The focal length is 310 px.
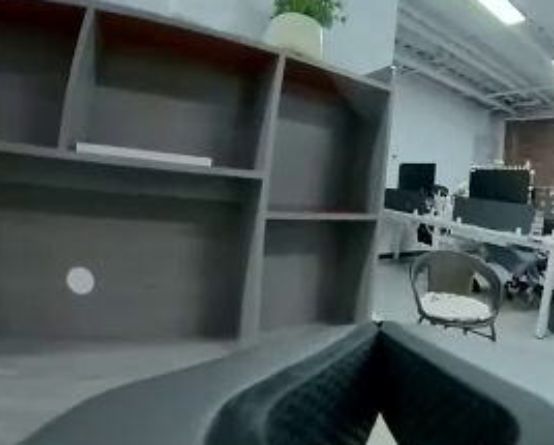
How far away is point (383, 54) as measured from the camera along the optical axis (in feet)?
2.259

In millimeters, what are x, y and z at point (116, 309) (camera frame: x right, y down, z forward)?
(-304, 166, 593)

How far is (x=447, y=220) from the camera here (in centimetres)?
261.6

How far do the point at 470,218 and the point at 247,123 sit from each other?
246.8 cm

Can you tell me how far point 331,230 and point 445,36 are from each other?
9.875 feet

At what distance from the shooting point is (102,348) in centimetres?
55.9

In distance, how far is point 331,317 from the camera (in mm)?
757

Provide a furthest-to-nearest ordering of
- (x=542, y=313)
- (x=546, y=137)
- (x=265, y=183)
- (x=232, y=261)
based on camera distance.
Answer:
(x=546, y=137) > (x=542, y=313) > (x=232, y=261) > (x=265, y=183)

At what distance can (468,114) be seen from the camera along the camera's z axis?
407.3 cm

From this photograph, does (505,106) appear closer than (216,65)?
No

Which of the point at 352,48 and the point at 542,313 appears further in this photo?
the point at 542,313

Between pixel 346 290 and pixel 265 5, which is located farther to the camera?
pixel 346 290

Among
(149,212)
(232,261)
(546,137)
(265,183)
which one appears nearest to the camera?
(265,183)

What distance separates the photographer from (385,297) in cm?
273.2

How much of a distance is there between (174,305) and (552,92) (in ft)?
16.900

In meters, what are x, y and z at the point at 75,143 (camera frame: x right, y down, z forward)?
(-0.307, -0.106, 0.447)

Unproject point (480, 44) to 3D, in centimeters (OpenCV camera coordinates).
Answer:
(217.9, -197.0, 259.0)

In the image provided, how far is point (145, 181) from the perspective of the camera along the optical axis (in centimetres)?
56.2

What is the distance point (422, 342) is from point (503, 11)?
2.522m

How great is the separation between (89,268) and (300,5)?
0.602m

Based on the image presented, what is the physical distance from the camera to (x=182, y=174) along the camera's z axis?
58.1 cm

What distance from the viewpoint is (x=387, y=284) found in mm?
3085

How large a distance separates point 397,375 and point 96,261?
59.6 centimetres
